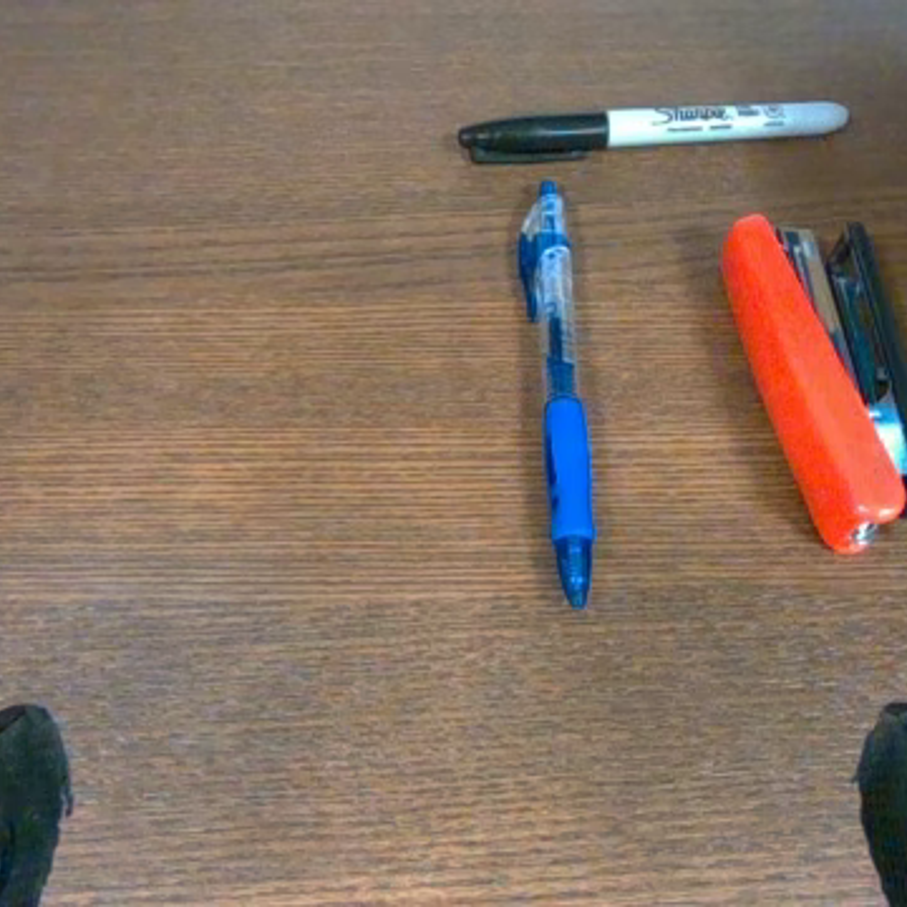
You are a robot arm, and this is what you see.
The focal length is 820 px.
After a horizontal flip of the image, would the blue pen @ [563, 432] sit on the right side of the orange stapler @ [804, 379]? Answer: yes
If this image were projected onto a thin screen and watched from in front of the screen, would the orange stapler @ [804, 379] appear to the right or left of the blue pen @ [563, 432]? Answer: right
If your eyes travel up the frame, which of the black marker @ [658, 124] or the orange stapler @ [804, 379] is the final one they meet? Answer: the black marker
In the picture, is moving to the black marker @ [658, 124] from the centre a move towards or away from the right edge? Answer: towards
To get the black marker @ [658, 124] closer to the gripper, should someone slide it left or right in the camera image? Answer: left
